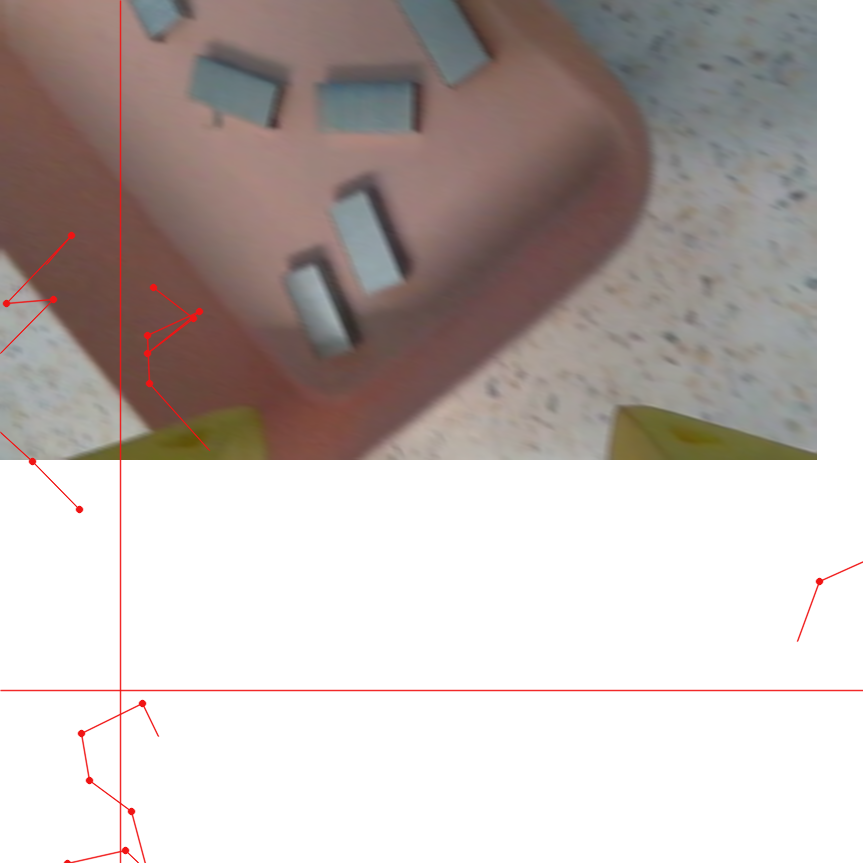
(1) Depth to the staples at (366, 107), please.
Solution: That's 15.8 centimetres.
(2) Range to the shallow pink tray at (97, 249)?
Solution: Around 16.5 centimetres.
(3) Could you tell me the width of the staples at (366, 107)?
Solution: My estimate is 1.3 centimetres.
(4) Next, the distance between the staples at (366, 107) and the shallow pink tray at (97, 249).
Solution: Roughly 8.3 centimetres in a straight line.
